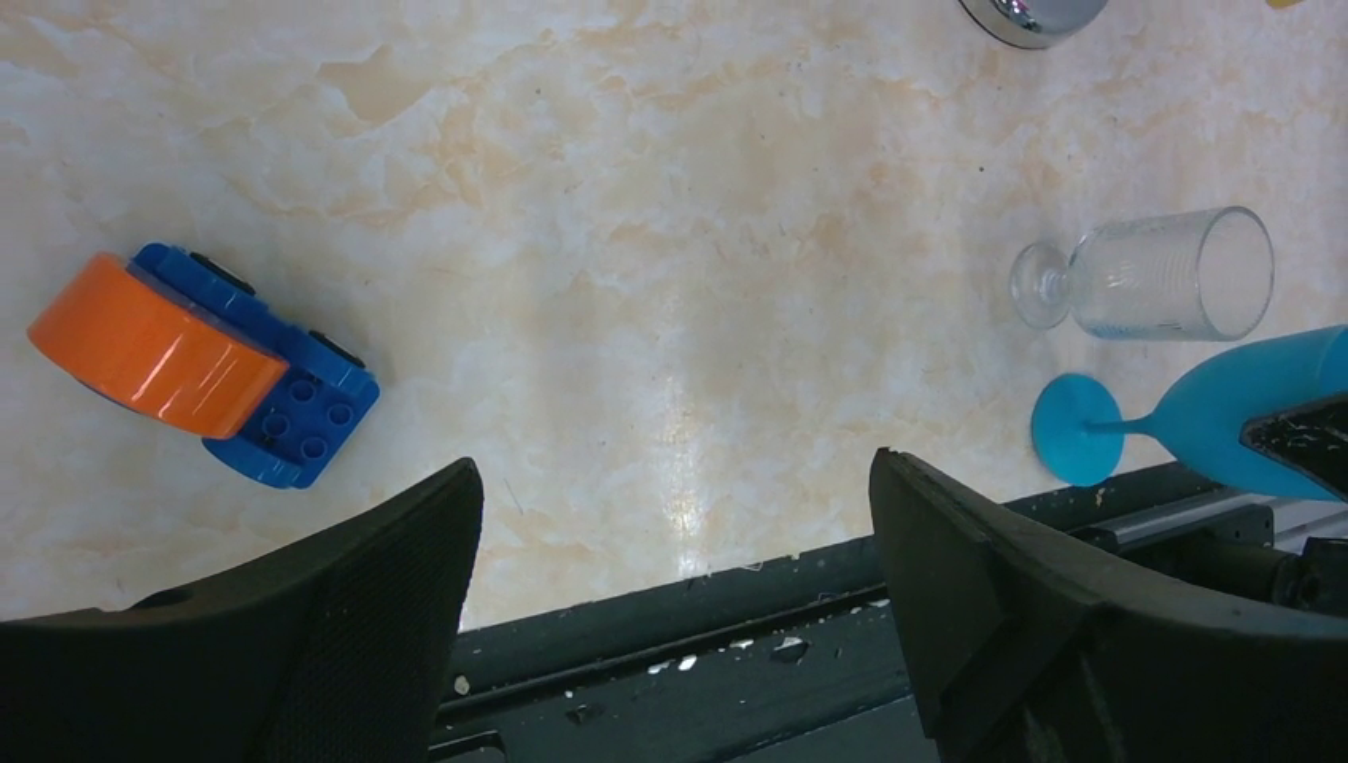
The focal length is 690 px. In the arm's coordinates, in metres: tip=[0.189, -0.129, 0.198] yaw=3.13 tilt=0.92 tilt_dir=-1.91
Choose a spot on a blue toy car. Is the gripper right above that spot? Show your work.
Blue toy car: at (150, 340)
Where the gripper would land: (525, 415)
Error right in the image ≈ -0.124 m
Error up in the image ≈ 0.029 m
Image right, in the arm's axes = (cos(yaw), sin(yaw)) = (cos(3.13), sin(3.13)) = (-1.000, 0.012)
Image up, in the arm's axes = (-sin(yaw), cos(yaw)) = (-0.012, -1.000)
Move = error right · image right + error up · image up = -0.124 · (-1.000, 0.012) + 0.029 · (-0.012, -1.000) = (0.124, -0.030) m
New position = tip + move = (0.189, -0.129) + (0.124, -0.030) = (0.313, -0.159) m
Length of the move = √(0.124² + (-0.030)²) = 0.128 m
Lined up (within 0.02 m)? 0.128 ≥ 0.02, so no
